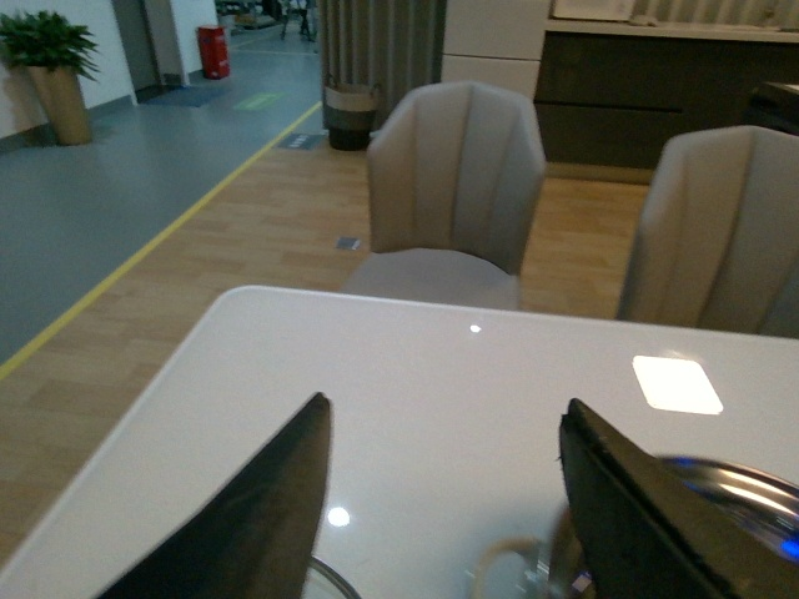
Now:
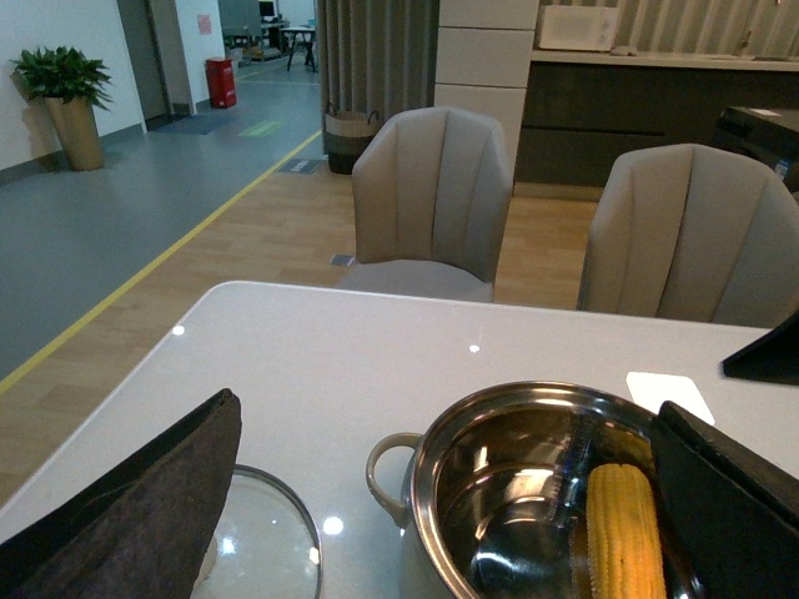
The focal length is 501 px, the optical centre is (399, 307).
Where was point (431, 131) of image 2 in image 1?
[453, 109]
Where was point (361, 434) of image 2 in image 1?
[417, 483]
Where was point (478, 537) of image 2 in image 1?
out of view
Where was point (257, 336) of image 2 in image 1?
[281, 352]
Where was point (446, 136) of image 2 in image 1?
[470, 114]
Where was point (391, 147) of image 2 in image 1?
[410, 126]
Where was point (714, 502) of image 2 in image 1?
on the gripper
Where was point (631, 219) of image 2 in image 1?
[682, 210]
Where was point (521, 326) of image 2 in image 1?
[580, 339]
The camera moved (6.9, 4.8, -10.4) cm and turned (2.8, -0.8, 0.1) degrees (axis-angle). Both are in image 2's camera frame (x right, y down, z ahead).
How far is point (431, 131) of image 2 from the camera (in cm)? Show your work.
Same point in image 1: (453, 109)
Lens distortion: small
Corrected for the turn = (453, 109) rotated by (-2.8, 0.8, -0.1) degrees = (459, 136)
Shift in x = 459 - 431 = 28 px
Pixels from centre = 459 - 399 = 60 px
Depth = (focal length * move right - pixels from centre * move ahead) / shift = (501 * 6.9 - 60 * (-10.4)) / 28 = (3456.9 - (-624)) / 28 = 4080.9 / 28 = 145.7 cm
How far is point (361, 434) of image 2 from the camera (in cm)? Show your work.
Same point in image 1: (417, 483)
Lens distortion: small
Corrected for the turn = (417, 483) rotated by (-2.8, 0.8, -0.1) degrees = (425, 511)
Shift in y = 511 - 434 = 77 px
Pixels from centre = 511 - 307 = 204 px
Depth = (focal length * move down - pixels from centre * move ahead) / shift = (501 * 4.8 - 204 * (-10.4)) / 77 = (2404.8 - (-2121.6)) / 77 = 4526.4 / 77 = 58.8 cm
